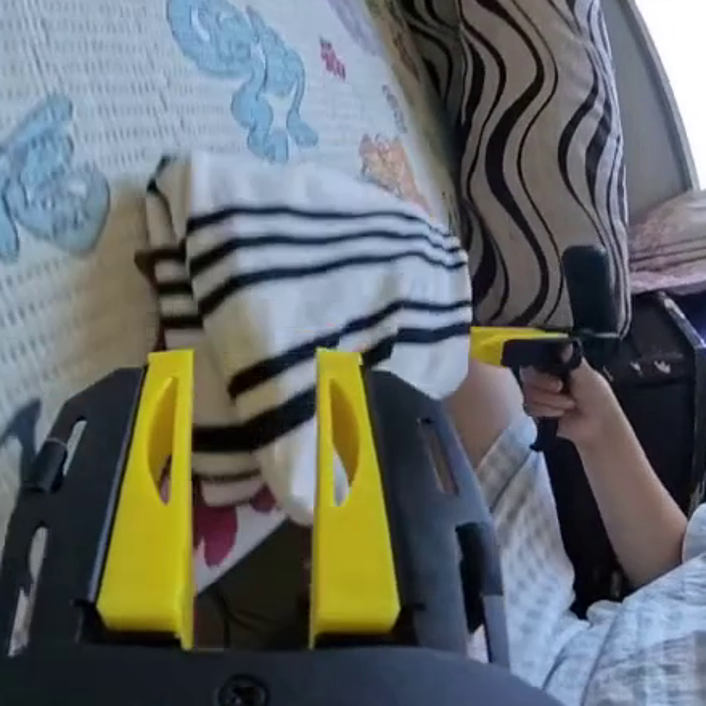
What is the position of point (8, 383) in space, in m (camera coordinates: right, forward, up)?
(-0.157, 0.168, -0.015)

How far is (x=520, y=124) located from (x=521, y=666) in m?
0.862

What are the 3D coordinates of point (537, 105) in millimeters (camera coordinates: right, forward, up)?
(381, 787, 470)

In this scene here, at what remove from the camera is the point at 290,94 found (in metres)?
0.408

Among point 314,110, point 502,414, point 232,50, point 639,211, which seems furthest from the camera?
point 639,211

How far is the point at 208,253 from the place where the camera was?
227 millimetres

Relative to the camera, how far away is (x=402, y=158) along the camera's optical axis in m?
0.662

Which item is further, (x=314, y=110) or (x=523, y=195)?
(x=523, y=195)

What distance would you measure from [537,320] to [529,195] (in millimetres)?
239

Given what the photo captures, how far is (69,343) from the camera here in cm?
19.9

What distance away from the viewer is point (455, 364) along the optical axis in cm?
40.8

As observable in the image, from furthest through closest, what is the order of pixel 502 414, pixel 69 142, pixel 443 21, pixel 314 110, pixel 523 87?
1. pixel 443 21
2. pixel 523 87
3. pixel 502 414
4. pixel 314 110
5. pixel 69 142

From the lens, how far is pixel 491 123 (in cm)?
82.5

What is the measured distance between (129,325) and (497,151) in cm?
82.0

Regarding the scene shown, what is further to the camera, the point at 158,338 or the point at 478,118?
the point at 478,118

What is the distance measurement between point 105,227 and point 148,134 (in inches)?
3.11

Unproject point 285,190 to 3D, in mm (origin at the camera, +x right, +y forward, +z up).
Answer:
(-40, 272, 102)

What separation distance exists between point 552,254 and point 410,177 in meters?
0.342

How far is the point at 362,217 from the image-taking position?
337 millimetres

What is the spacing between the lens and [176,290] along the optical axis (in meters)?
0.239

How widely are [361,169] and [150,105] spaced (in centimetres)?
30.6

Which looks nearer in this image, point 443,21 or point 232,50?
point 232,50

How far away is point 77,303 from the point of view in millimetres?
204
